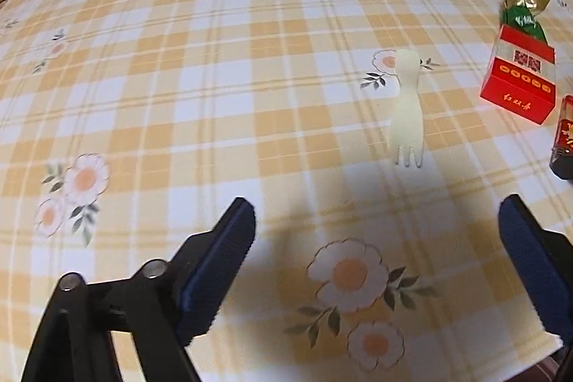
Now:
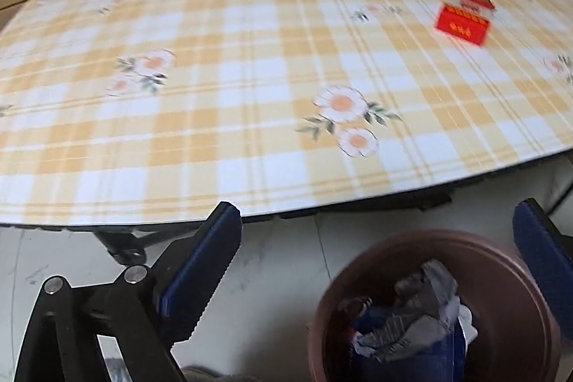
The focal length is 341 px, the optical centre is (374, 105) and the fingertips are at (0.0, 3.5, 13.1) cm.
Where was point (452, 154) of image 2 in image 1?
[505, 341]
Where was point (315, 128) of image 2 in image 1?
[313, 325]
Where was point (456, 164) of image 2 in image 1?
[507, 358]
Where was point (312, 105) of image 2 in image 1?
[305, 280]
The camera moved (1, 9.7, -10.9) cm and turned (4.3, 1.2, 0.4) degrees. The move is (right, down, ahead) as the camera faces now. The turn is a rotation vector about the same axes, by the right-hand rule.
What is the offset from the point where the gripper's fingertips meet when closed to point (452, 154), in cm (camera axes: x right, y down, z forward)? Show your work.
Match in image 1: (505, 341)
Lens distortion: too large to triangulate
Estimated depth ~ 23.6 cm
Right of the camera ~ 5.6 cm
Down from the camera ~ 3.5 cm
Offset = (right, down, depth) - fingertips = (5.6, 3.5, 23.6) - (0.0, 3.5, 13.1) = (5.6, 0.0, 10.5) cm
Would the fingertips close on that exact spot? no
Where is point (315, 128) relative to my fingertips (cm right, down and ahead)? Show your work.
Match in image 1: (313, 325)
Lens distortion: too large to triangulate
Estimated depth ~ 23.3 cm
Right of the camera = (x - centre x) * depth / focal length = (315 - 374) * 23.3 / 341 = -4.0 cm
Down from the camera = (y - centre y) * depth / focal length = (128 - 105) * 23.3 / 341 = 1.6 cm
Offset = (right, down, depth) - fingertips = (-4.0, 1.6, 23.3) - (0.0, 3.5, 13.1) = (-4.0, -1.9, 10.2) cm
Would the fingertips close on that exact spot? no
